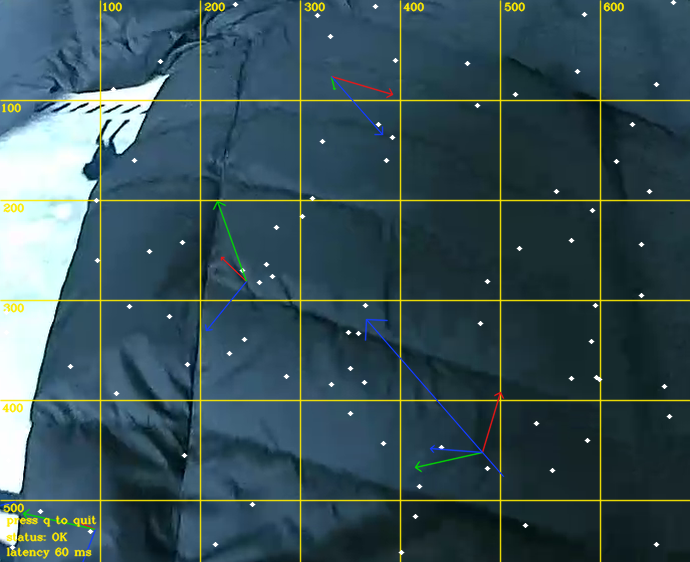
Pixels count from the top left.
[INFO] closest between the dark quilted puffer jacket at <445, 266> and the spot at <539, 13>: the dark quilted puffer jacket at <445, 266>
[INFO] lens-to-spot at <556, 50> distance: 422 mm
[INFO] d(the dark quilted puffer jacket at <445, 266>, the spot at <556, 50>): 239 mm
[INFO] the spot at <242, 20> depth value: 401 mm
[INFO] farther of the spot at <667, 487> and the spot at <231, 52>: the spot at <231, 52>
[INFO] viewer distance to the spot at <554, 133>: 371 mm
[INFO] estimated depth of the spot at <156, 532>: 211 mm
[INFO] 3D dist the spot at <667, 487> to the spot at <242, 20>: 385 mm
